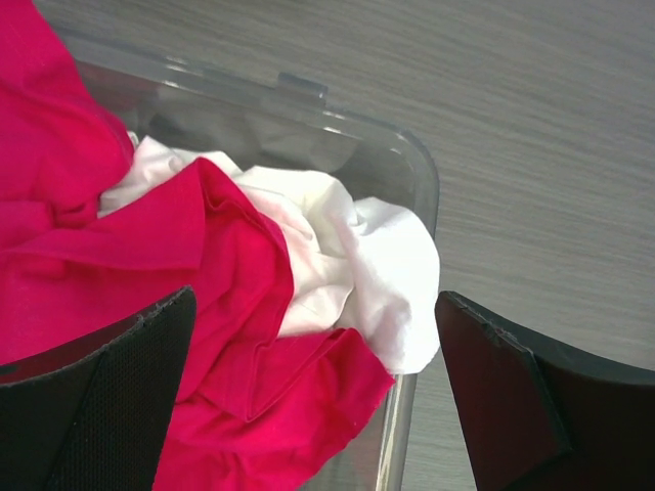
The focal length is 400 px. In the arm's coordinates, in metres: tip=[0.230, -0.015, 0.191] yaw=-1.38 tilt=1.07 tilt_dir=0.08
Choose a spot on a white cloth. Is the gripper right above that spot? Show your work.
White cloth: at (364, 258)
Going straight down, the gripper lands at: (283, 307)
Offset right in the image ≈ 0.046 m
Offset up in the image ≈ 0.030 m
Image right, in the arm's axes = (cos(yaw), sin(yaw)) = (cos(-1.38), sin(-1.38)) = (0.190, -0.982)
Image up, in the arm's axes = (-sin(yaw), cos(yaw)) = (0.982, 0.190)
Move = offset right * image right + offset up * image up = 0.046 * (0.190, -0.982) + 0.030 * (0.982, 0.190) = (0.038, -0.039) m
Target = tip + move = (0.230, -0.015) + (0.038, -0.039) = (0.268, -0.054) m
Distance to move = sqrt(0.038^2 + (-0.039)^2) = 0.054 m
Lined up (within 0.02 m)? 0.054 >= 0.02, so no
